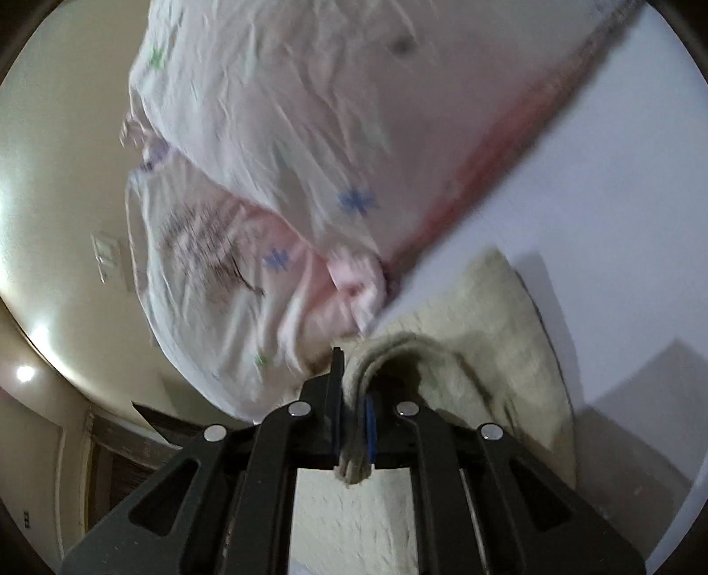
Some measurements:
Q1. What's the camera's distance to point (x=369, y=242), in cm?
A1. 19.7 centimeters

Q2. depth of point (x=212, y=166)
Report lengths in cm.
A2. 17.8 centimeters

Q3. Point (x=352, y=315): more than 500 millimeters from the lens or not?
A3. nope

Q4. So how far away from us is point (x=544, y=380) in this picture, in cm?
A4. 8.5 centimeters

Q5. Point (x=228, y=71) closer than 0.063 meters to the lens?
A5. nope

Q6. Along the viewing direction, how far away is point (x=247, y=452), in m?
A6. 0.063 meters

